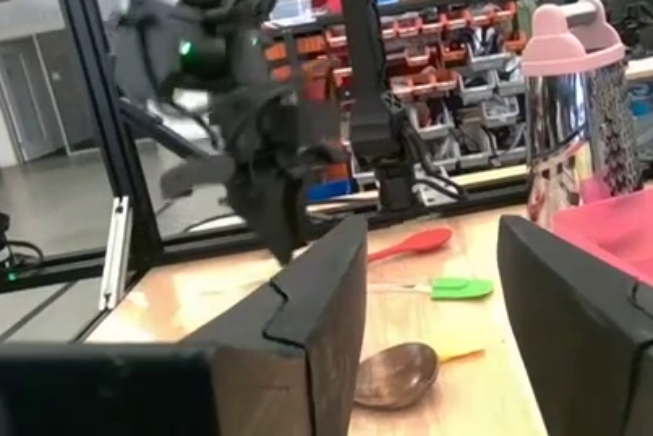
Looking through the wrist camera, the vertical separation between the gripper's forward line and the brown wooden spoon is 22.8 cm down.
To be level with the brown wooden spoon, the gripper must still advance 19.7 cm.
